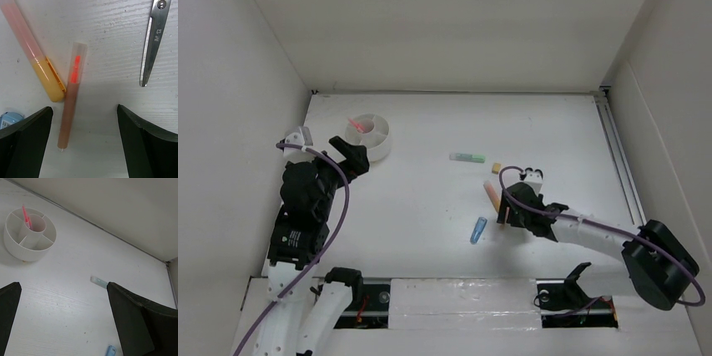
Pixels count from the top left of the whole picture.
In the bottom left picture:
Can you tell how far the pen located at x=26, y=217 is from the camera? No need to be exact. Spell it out.
Answer:
Thirty-eight centimetres
For alignment with the pen located at x=26, y=217, would you move the gripper left or right?
Answer:
Left
